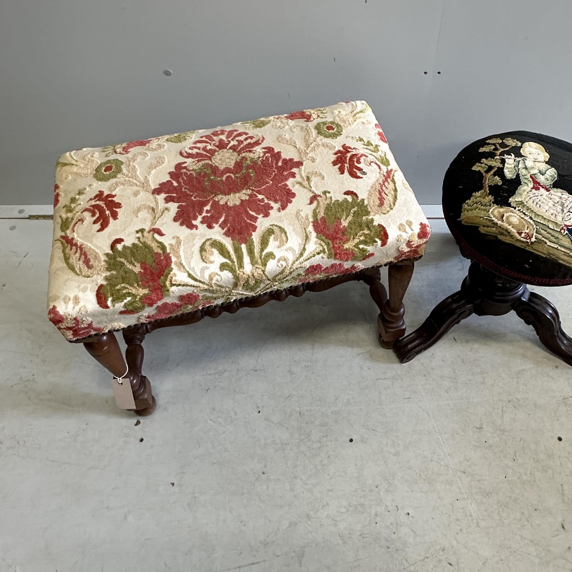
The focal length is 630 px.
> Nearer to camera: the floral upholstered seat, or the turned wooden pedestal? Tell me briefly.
The floral upholstered seat, by the look of it.
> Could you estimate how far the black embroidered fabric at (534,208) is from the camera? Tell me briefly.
About 102.1 centimetres.
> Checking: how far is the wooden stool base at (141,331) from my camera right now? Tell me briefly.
That's 108.6 centimetres.
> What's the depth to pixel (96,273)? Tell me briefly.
Approximately 91.8 centimetres.
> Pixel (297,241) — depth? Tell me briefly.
I'd say 96.2 centimetres.
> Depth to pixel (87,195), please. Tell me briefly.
Its depth is about 98.7 centimetres.
